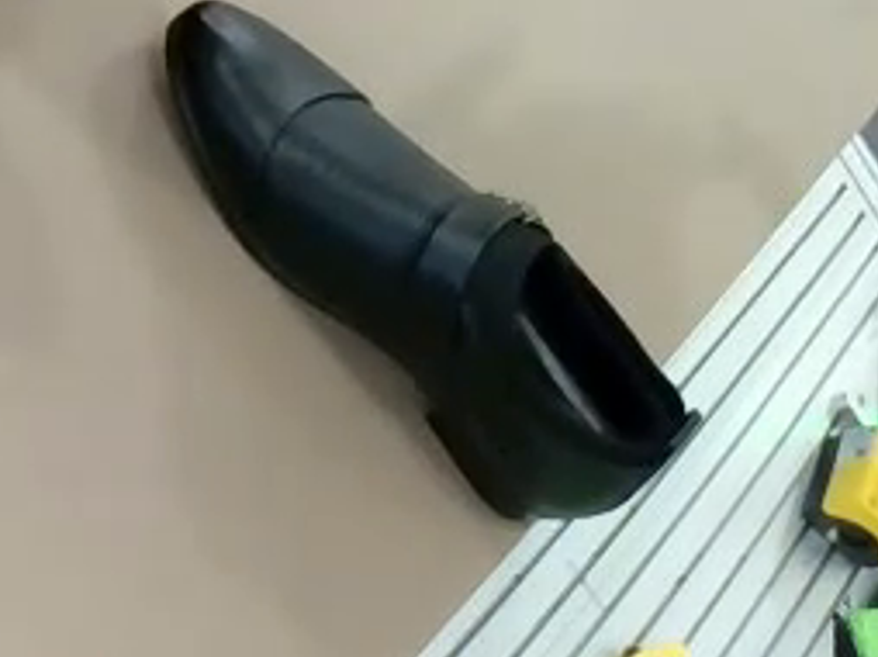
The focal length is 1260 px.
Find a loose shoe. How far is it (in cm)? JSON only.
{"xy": [419, 261], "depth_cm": 48.1}
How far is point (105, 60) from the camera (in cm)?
50.0
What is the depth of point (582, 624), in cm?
75.2
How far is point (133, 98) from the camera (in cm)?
50.4
